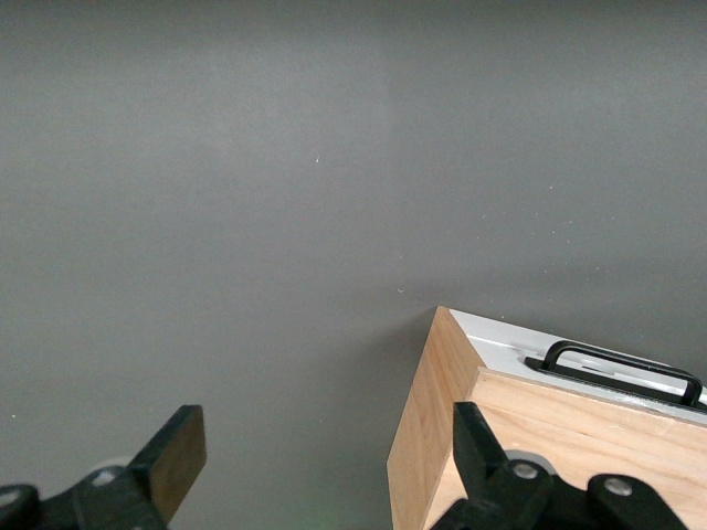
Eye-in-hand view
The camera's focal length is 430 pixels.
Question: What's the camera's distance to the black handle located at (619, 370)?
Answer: roughly 17.7 in

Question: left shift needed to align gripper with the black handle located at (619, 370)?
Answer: no

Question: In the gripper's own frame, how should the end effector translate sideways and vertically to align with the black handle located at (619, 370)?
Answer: right 11.3 in and down 2.7 in

